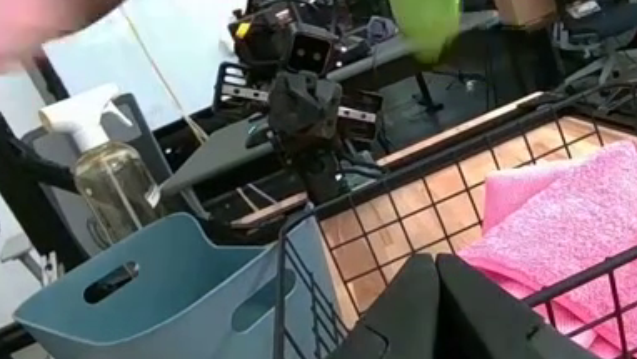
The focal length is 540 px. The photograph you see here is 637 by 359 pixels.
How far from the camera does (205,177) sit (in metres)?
1.176

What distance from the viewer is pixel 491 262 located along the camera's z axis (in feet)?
1.036

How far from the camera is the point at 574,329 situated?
0.923 feet

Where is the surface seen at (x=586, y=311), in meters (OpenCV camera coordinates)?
(0.149, 0.073, 0.284)

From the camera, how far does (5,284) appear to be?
111.97 inches

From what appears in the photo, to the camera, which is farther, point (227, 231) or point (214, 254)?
point (227, 231)

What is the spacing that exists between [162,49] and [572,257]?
3427mm

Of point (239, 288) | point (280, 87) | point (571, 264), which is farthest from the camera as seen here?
point (280, 87)

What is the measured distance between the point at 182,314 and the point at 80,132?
0.368 m

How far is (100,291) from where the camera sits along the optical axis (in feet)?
1.889

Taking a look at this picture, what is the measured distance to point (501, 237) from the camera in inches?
12.79

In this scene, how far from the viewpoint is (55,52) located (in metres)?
3.365

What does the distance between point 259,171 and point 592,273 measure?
0.990 metres

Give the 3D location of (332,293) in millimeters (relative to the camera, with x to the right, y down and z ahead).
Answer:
(13, 89, 428)

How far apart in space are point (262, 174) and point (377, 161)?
0.304 m

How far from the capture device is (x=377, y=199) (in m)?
0.765

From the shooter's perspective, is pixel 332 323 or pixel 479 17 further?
pixel 479 17

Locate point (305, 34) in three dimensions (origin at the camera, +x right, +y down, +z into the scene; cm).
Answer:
(-1.1, -15.8, 60.3)

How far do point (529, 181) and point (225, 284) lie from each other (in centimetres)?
21.2

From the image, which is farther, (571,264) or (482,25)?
(482,25)

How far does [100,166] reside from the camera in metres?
0.639

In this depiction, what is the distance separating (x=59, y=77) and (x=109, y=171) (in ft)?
10.095

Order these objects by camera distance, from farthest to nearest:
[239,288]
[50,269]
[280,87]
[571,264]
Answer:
1. [50,269]
2. [280,87]
3. [239,288]
4. [571,264]
